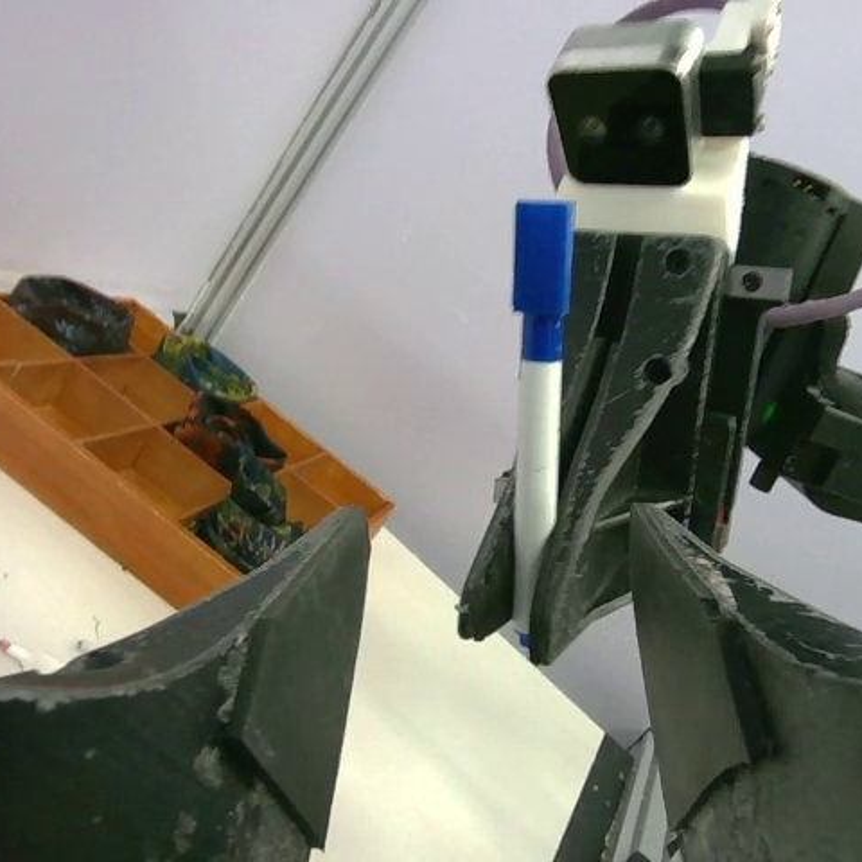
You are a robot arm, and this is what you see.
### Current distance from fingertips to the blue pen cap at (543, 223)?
6.1 cm

